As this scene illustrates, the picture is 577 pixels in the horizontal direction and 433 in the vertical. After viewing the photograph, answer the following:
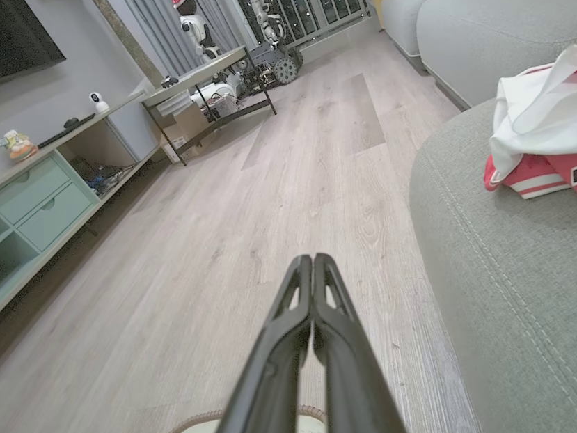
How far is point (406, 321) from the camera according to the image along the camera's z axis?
670 millimetres

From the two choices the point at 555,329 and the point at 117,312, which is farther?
the point at 117,312

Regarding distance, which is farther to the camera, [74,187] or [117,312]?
[74,187]

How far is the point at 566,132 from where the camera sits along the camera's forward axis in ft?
0.757

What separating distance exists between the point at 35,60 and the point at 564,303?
2.706 metres

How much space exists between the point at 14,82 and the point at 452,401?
258.0 centimetres

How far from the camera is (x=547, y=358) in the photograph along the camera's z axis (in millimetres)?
215

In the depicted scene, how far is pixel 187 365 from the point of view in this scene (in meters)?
0.861

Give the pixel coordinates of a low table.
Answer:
(211, 70)

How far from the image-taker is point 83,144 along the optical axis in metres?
2.234

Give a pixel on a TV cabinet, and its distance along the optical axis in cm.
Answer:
(5, 223), 146.2 cm

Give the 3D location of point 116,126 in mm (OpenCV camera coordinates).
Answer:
(-1032, -543, 2147)

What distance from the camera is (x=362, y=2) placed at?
340.9 cm

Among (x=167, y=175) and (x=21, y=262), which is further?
(x=167, y=175)

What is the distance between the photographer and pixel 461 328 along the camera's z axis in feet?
0.974

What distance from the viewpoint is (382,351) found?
2.098 ft

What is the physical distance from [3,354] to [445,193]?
173.7 cm

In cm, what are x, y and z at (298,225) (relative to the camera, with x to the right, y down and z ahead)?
(3.4, 3.2, 113.4)

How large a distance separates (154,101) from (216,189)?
2.908 ft
